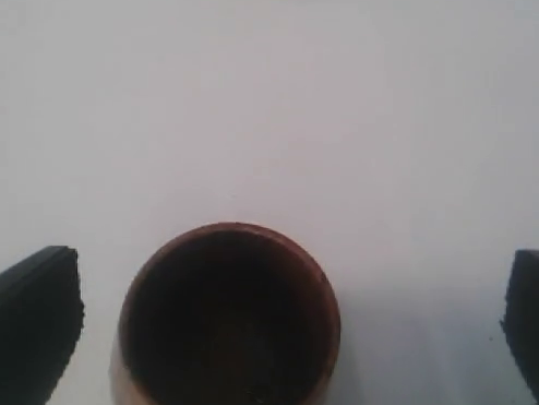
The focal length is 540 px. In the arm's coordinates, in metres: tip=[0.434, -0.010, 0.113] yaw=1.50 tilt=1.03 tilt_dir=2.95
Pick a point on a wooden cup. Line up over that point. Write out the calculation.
Wooden cup: pixel (227, 334)
Spot straight below the gripper: (229, 399)
Gap right in the picture ≈ -0.003 m
Gap up in the picture ≈ 0.025 m
Picture right, in the arm's axes = (cos(yaw), sin(yaw)) = (cos(1.50), sin(1.50)) = (0.071, 0.997)
Picture up, in the arm's axes = (-sin(yaw), cos(yaw)) = (-0.997, 0.071)
Move = gap right · picture right + gap up · picture up = -0.003 · (0.071, 0.997) + 0.025 · (-0.997, 0.071) = (-0.025, -0.001) m
New position = tip + move = (0.434, -0.010) + (-0.025, -0.001) = (0.409, -0.011) m
Length of the move = √((-0.025)² + (-0.001)²) = 0.025 m
Already lined up (within 0.02 m)? 0.025 ≥ 0.02, so no
